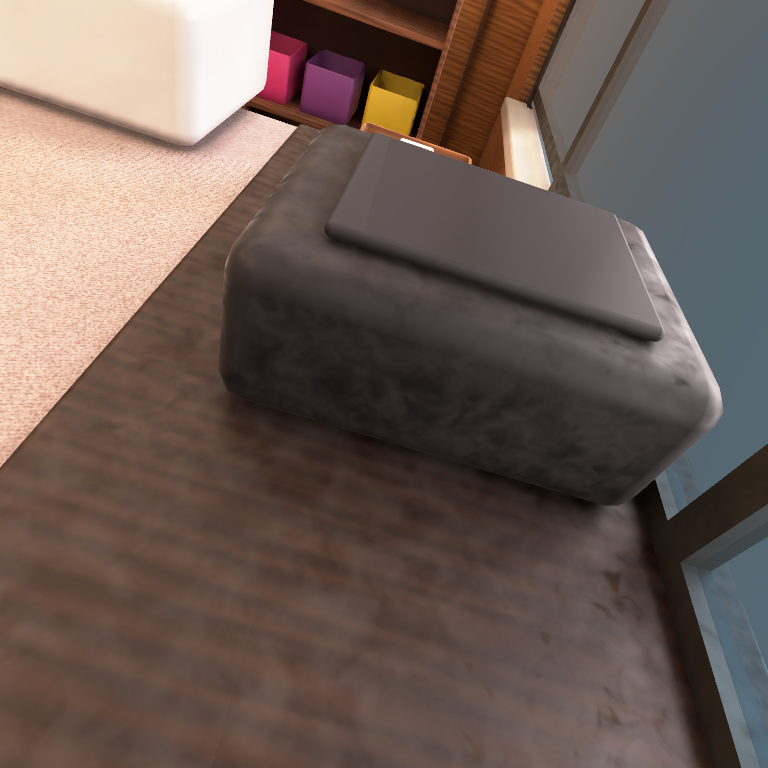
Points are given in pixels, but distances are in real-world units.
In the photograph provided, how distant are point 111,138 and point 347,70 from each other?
1480 mm

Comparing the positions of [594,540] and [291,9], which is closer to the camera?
[594,540]

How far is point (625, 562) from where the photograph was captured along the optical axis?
0.615 m

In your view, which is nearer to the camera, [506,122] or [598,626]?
[598,626]

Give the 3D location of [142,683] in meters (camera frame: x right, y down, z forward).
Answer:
(-0.193, 0.239, 0.406)

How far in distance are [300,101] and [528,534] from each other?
2149 millimetres

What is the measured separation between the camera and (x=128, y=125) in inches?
42.17

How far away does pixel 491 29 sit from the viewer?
2.520m

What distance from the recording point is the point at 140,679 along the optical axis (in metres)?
0.408

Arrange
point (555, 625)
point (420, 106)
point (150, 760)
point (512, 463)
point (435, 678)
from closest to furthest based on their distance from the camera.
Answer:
point (150, 760)
point (435, 678)
point (555, 625)
point (512, 463)
point (420, 106)

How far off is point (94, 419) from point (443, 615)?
42.7cm

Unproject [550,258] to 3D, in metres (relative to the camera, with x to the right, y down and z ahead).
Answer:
(0.192, -0.145, 0.586)

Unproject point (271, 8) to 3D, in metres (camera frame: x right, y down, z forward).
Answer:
(-0.284, -0.946, 1.281)

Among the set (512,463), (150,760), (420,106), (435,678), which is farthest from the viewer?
(420,106)

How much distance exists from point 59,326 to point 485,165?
2.470 metres

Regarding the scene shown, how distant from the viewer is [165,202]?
3.086 ft

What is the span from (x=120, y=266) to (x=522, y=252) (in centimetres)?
60.3

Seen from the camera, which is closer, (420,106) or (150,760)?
(150,760)

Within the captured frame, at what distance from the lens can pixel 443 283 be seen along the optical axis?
0.522 metres

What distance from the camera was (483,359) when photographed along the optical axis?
1.666ft

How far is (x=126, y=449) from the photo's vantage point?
0.543 metres

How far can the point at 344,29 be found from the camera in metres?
2.140

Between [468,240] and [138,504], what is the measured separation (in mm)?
441
